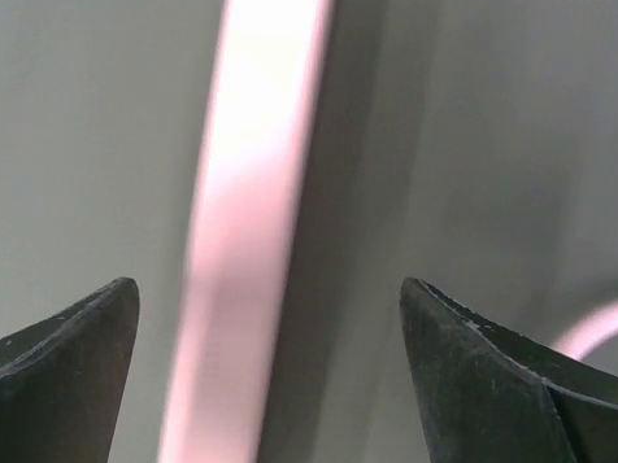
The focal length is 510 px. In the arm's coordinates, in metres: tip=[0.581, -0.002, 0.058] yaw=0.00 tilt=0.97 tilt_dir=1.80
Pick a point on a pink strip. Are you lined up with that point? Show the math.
Pink strip: pixel (244, 230)
Going straight down, the gripper lands at: (268, 289)
Error right in the image ≈ -0.005 m
Error up in the image ≈ 0.017 m
Image right, in the arm's axes = (cos(yaw), sin(yaw)) = (cos(0.00), sin(0.00)) = (1.000, 0.000)
Image up, in the arm's axes = (-sin(yaw), cos(yaw)) = (0.000, 1.000)
Move = error right × image right + error up × image up = -0.005 × (1.000, 0.000) + 0.017 × (0.000, 1.000) = (-0.005, 0.017) m
New position = tip + move = (0.581, -0.002) + (-0.005, 0.017) = (0.576, 0.015) m
Length of the move = √((-0.005)² + 0.017²) = 0.018 m
Lined up (within 0.02 m)? 0.018 < 0.02, so yes
